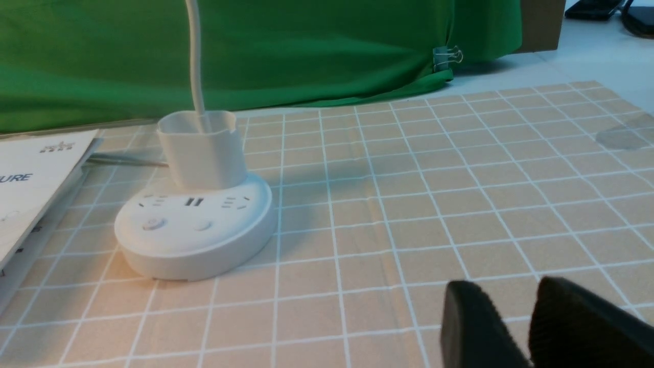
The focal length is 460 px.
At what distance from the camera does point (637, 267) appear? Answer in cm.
Close to 34.3 centimetres.
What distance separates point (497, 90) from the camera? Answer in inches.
Maybe 24.8 inches.
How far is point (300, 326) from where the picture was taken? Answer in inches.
Somewhere near 12.6 inches.
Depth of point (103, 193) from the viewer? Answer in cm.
About 48.5 centimetres.
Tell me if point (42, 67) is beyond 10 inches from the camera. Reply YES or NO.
YES.
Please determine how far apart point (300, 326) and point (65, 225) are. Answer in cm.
Roughly 26.9 centimetres.
